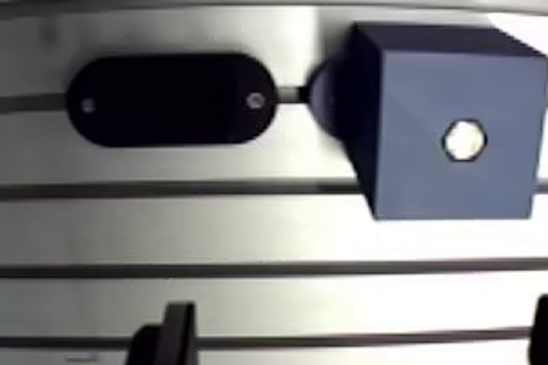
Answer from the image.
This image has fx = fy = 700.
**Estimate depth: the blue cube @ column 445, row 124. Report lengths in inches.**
10.9in

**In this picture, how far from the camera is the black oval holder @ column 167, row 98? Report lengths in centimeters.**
33.2cm

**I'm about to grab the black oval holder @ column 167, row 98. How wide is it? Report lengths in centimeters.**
4.5cm

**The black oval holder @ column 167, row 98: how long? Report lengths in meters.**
0.104m

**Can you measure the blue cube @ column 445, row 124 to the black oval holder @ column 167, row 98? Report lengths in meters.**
0.134m

